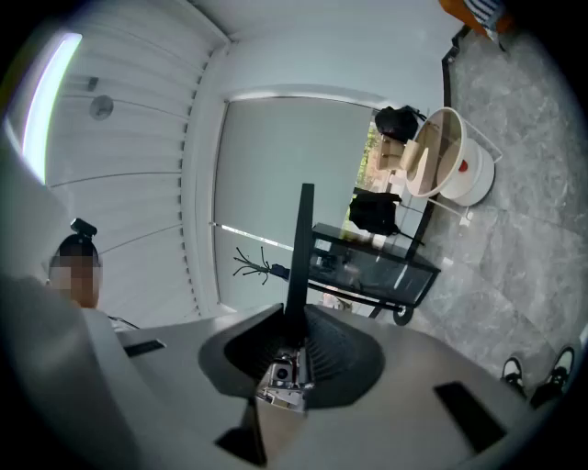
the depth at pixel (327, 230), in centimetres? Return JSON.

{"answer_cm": 102.2}

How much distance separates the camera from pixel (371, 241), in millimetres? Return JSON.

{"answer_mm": 1021}

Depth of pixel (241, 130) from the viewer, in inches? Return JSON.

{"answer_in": 51.6}

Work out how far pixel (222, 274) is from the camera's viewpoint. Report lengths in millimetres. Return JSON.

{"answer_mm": 2046}

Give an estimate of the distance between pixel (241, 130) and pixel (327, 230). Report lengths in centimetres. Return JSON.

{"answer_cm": 148.8}

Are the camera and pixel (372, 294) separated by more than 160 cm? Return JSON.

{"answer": false}

